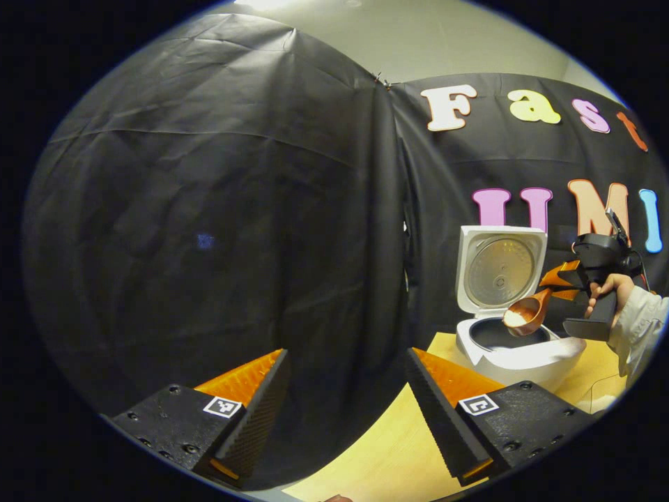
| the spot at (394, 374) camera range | 0.83 m. |
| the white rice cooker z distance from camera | 0.24 m. |
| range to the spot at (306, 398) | 0.49 m. |
